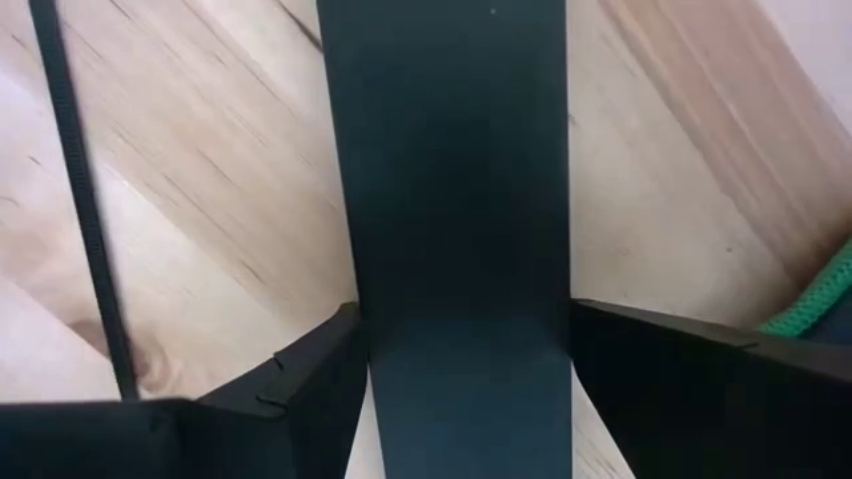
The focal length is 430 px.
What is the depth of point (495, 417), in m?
0.11
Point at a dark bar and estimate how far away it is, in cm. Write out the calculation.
Pixel: (445, 67)
Edge pixels: (351, 240), (567, 237)
Apparent size = √((567 - 351)² + (240 - 237)²) = 216 px
Actual size ≈ 4.8 cm
Depth = focal length × actual size / apparent size = 430 × 4.8 / 216 = 9.6 cm
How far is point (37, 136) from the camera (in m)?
0.10
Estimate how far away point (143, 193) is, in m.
0.10
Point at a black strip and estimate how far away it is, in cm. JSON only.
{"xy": [87, 218], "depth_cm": 10.2}
